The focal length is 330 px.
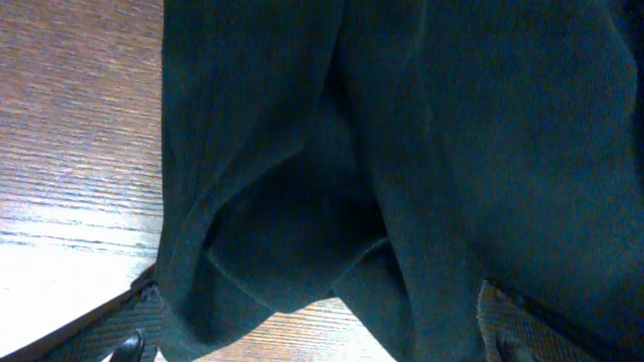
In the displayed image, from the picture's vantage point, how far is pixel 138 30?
0.120 meters

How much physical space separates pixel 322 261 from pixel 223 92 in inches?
3.22

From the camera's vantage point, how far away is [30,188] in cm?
13.1

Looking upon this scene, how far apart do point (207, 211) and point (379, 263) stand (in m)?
0.080

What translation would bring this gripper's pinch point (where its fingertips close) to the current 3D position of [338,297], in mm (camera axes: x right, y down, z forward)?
(8, 20, 58)

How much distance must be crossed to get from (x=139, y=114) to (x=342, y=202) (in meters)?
0.090

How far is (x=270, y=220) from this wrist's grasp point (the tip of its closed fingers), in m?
0.053

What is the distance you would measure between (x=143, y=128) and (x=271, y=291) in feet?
0.282

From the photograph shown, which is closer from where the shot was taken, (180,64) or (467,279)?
(180,64)

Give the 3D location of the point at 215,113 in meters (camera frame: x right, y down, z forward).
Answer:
(-0.041, -0.027, 0.126)

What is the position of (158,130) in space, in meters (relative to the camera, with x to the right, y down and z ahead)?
(-0.066, -0.021, 0.130)

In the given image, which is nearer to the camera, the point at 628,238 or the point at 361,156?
the point at 361,156

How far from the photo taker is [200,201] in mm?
132

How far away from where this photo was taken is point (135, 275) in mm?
145

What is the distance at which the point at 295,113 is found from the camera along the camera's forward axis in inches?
5.11

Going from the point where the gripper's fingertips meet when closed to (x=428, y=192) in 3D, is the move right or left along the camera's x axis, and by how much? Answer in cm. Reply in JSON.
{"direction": "right", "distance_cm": 4.7}

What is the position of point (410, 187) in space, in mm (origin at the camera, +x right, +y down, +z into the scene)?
(38, 2, 141)

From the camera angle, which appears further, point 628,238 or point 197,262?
point 628,238

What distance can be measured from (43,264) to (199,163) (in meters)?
0.084

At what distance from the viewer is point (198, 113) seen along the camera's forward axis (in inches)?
4.95

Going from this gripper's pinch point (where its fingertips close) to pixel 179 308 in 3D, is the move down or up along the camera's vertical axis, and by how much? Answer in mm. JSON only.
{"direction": "down", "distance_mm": 21}

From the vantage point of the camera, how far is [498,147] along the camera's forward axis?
0.143 meters

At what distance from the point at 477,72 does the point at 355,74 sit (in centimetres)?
5.1

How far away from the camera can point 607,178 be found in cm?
14.9

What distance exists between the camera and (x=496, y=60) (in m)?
0.133
